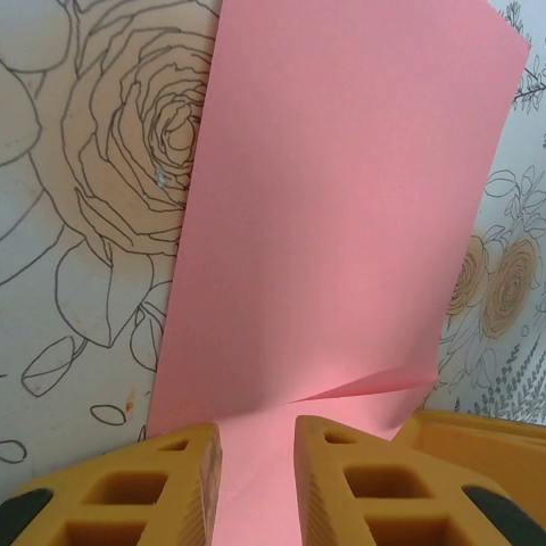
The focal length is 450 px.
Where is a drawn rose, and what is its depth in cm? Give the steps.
Position in the image: (512, 281)
Endpoints: (491, 337), (527, 239)
Size in the image = sqrt((527 - 491)**2 + (337 - 239)**2) = 104 px
Real size ~ 3.8 cm
Distance = focal length * real size / size in the image = 450 * 3.8 / 104 = 16.4 cm
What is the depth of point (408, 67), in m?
0.095
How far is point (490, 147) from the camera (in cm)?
12.5
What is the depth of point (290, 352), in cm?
9.8
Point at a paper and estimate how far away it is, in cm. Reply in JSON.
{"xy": [355, 116], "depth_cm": 8.9}
